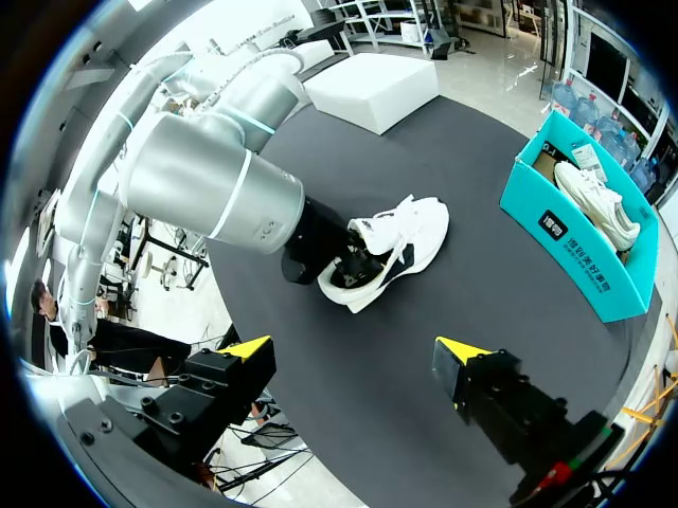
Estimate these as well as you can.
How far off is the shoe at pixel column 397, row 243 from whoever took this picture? 381 millimeters
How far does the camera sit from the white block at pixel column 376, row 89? 460 millimeters
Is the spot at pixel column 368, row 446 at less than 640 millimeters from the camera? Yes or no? Yes
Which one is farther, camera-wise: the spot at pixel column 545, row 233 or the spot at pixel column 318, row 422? The spot at pixel column 318, row 422
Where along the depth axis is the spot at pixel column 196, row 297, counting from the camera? 1757 millimeters
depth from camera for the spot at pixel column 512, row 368 64 millimeters
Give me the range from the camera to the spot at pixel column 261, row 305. 524 millimeters
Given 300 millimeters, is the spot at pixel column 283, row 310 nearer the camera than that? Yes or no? No
